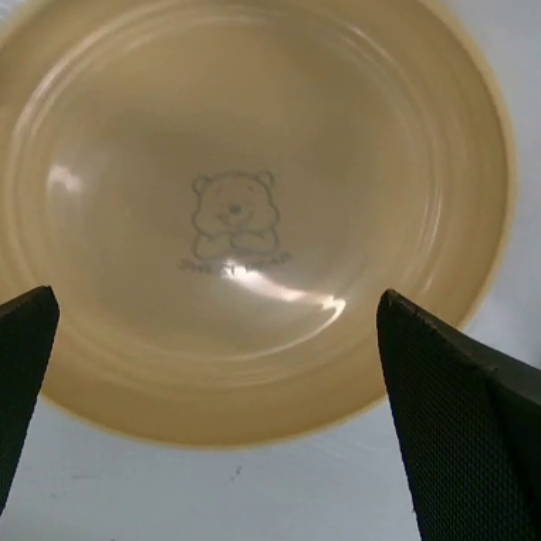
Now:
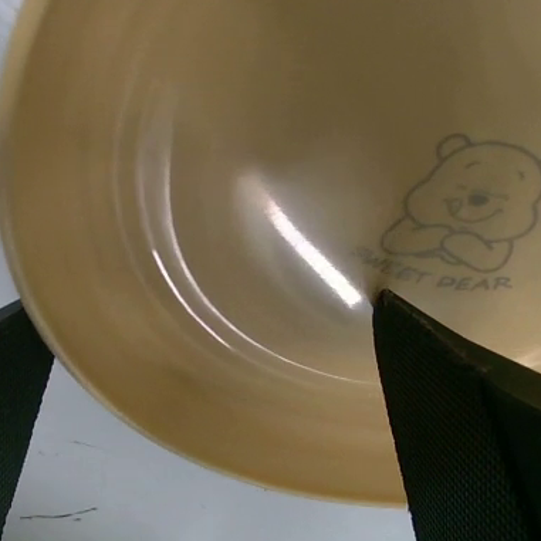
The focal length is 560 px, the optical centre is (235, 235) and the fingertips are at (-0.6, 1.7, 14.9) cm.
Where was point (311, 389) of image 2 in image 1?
[200, 370]
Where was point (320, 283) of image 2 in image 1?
[169, 292]
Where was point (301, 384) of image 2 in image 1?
[195, 367]
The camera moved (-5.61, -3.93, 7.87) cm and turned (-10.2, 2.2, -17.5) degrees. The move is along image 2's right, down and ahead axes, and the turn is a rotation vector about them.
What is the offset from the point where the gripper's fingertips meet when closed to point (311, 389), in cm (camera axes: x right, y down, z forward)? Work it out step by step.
Match in image 1: (200, 370)
Lens distortion: small
With the camera's turn undone = (200, 370) rotated by (10.2, -2.2, 17.5) degrees = (156, 250)
Disparity in x = 156 − 311 = -155 px
Pixels from centre = 156 − 235 = -79 px
Depth = (focal length × move right − pixels from centre × move ahead) / disparity = (560 × (-5.61) − (-79) × 7.87) / (-155) = (-3141.6 − (-621.73)) / (-155) = -2519.87 / (-155) = 16.3 cm
Right of the camera = (x − centre x) × depth / focal length = (311 − 235) × 16.3 / 560 = 2.2 cm
Down from the camera = (y − centre y) × depth / focal length = (389 − 235) × 16.3 / 560 = 4.5 cm
From the fingertips = (right, down, depth) − fingertips = (2.2, 4.5, 16.3) − (-0.6, 1.7, 14.9) = (2.8, 2.8, 1.4) cm
Between the fingers? no
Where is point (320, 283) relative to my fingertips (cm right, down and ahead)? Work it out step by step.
Match in image 1: (169, 292)
Lens distortion: small
With the camera's turn undone = (169, 292) rotated by (10.2, -2.2, 17.5) degrees = (148, 168)
Disparity in x = 148 − 320 = -172 px
Pixels from centre = 148 − 235 = -87 px
Depth = (focal length × move right − pixels from centre × move ahead) / disparity = (560 × (-5.61) − (-87) × 7.87) / (-172) = (-3141.6 − (-684.69)) / (-172) = -2456.91 / (-172) = 14.3 cm
Right of the camera = (x − centre x) × depth / focal length = (320 − 235) × 14.3 / 560 = 2.2 cm
Down from the camera = (y − centre y) × depth / focal length = (283 − 235) × 14.3 / 560 = 1.2 cm
From the fingertips = (right, down, depth) − fingertips = (2.2, 1.2, 14.3) − (-0.6, 1.7, 14.9) = (2.8, -0.5, -0.6) cm
Between the fingers? maybe
